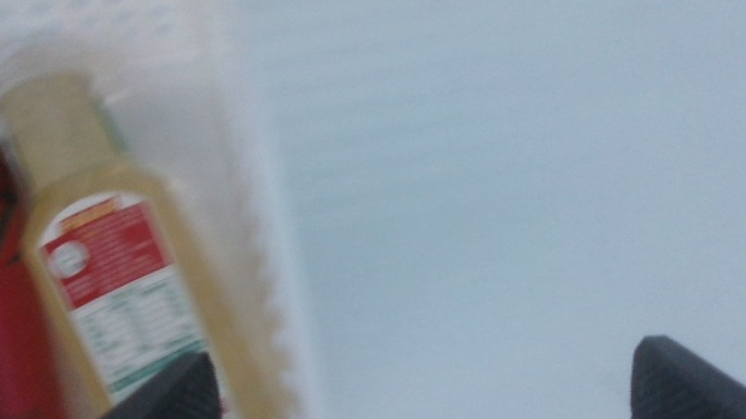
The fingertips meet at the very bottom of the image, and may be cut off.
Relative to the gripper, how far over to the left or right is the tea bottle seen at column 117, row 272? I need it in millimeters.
111 millimetres to the left.
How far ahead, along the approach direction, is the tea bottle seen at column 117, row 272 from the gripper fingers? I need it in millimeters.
127 millimetres.
